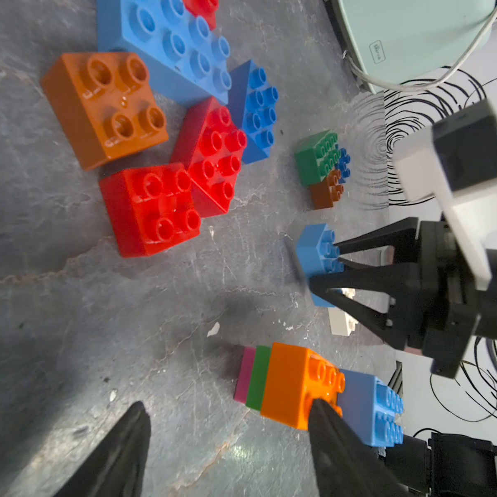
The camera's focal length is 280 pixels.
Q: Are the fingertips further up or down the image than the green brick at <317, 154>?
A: Down.
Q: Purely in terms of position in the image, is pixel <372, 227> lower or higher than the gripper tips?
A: Higher.
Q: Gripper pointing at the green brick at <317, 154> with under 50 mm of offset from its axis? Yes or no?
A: No.
